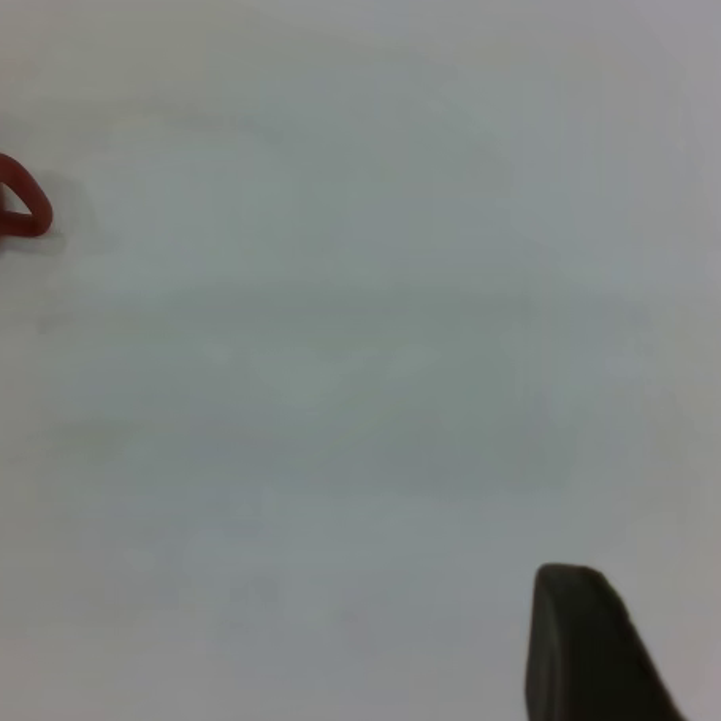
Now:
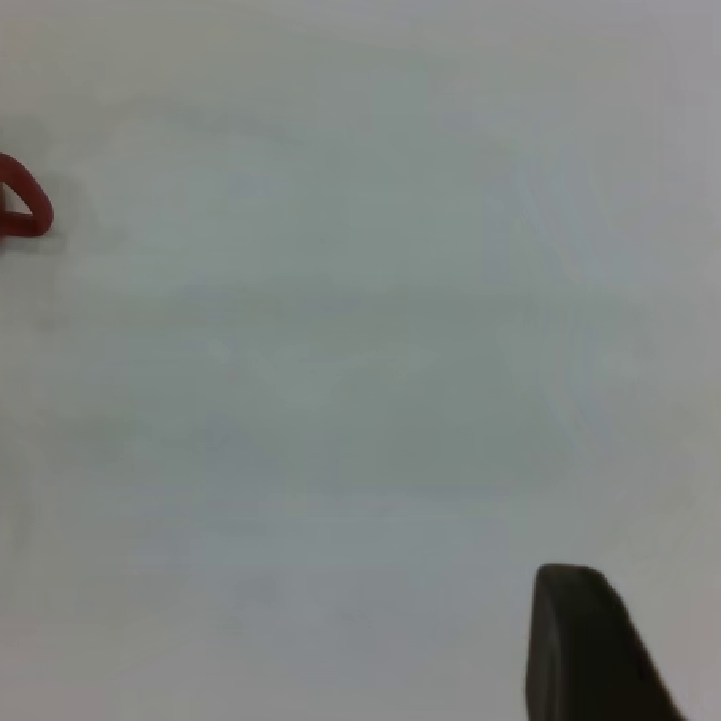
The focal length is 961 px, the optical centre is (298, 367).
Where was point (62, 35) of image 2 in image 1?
[61, 36]
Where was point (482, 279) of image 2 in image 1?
[481, 280]
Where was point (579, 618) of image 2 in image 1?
on the gripper
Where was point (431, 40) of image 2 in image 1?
[430, 41]
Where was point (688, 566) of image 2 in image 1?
[687, 566]
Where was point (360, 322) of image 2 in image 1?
[359, 322]
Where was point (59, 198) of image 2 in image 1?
[58, 198]
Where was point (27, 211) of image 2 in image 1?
[27, 211]
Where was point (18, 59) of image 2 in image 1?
[17, 59]
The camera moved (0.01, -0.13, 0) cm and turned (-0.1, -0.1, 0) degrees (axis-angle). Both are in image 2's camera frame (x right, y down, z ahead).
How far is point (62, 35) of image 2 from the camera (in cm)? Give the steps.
Match in image 1: (61, 36)
Lens distortion: small
Without the rotation = (61, 36) rotated by (0.1, 0.1, 0) degrees = (63, 34)
Shift in x = 63 - 62 = 1 px, too small to triangulate
Depth by eye: about 66.3 cm
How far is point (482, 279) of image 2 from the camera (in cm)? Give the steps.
Match in image 1: (481, 280)
Lens distortion: small
Without the rotation = (481, 280) rotated by (0.1, 0.1, 0) degrees = (483, 278)
Shift in x = 483 - 482 = 1 px, too small to triangulate
Depth by eye: about 56.0 cm
